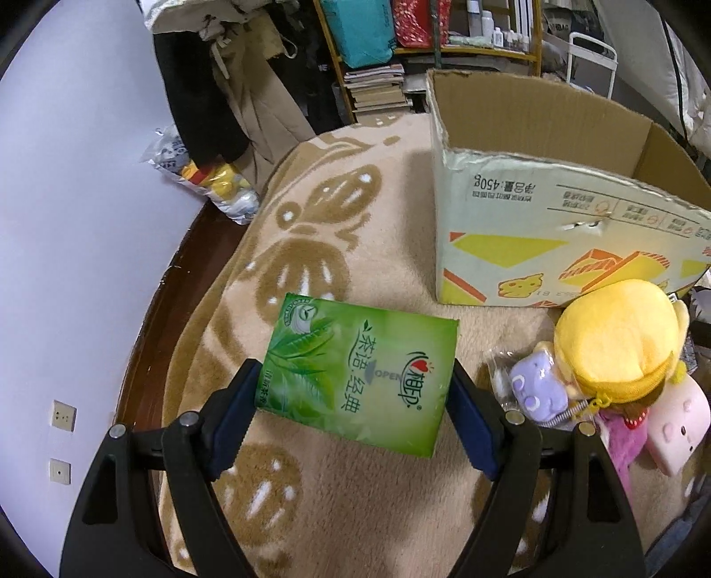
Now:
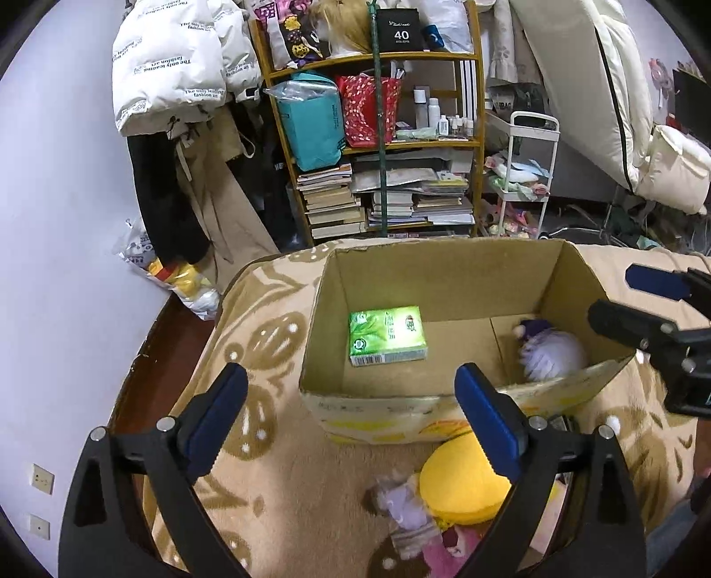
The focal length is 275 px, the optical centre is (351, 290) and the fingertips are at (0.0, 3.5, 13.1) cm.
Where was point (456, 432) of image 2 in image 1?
[593, 286]
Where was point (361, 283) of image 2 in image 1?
[462, 116]
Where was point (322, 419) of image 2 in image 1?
[456, 230]
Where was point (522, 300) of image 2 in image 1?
[619, 169]
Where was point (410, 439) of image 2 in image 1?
[539, 294]
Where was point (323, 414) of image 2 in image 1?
[466, 212]
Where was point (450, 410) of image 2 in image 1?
[613, 223]
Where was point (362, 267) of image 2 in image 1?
[464, 96]
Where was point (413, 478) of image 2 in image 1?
[541, 346]
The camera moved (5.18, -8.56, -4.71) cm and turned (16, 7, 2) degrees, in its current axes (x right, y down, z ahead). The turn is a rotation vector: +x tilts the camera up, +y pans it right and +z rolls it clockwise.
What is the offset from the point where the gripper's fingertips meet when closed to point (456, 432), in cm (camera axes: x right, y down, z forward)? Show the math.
In image 1: (593, 286)
Lens distortion: too large to triangulate
Estimated depth ≈ 18.8 cm
Right of the camera ≈ 8.4 cm
Down from the camera ≈ 11.5 cm
Offset = (right, down, depth) - fingertips = (8.4, 11.5, 18.8) - (0.0, 3.5, 13.1) = (8.4, 8.0, 5.7) cm
Would closing now pinch that exact spot? no
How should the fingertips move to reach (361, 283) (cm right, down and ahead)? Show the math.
In image 1: (462, 116)
Lens distortion: too large to triangulate
Estimated depth ≈ 27.4 cm
Right of the camera = (x - centre x) · depth / focal length = (361 - 351) · 27.4 / 275 = 1.0 cm
Down from the camera = (y - centre y) · depth / focal length = (283 - 290) · 27.4 / 275 = -0.7 cm
Offset = (right, down, depth) - fingertips = (1.0, -0.7, 27.4) - (0.0, 3.5, 13.1) = (1.0, -4.2, 14.3) cm
Would closing now pinch that exact spot? no
